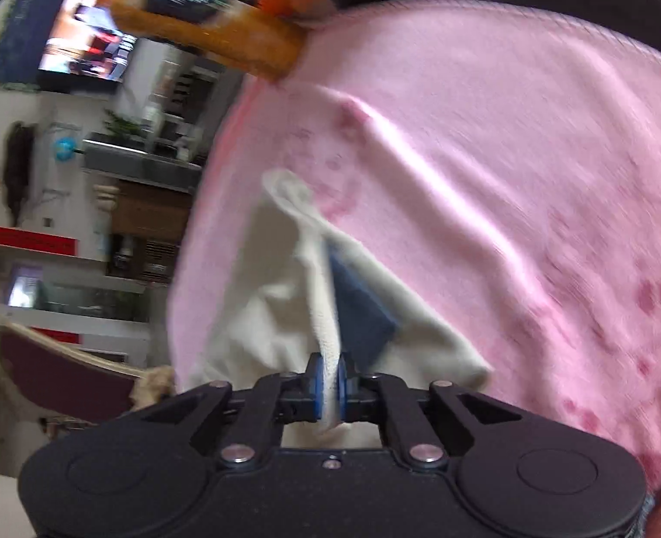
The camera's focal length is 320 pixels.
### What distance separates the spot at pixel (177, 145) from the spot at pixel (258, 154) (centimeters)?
206.3cm

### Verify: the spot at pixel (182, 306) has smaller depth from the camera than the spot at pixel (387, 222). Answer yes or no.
No

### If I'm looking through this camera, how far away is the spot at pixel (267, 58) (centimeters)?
33.0cm

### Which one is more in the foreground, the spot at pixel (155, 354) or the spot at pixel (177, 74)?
The spot at pixel (177, 74)

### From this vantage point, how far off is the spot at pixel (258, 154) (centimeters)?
37.0cm

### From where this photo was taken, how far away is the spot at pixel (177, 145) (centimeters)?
200.5cm

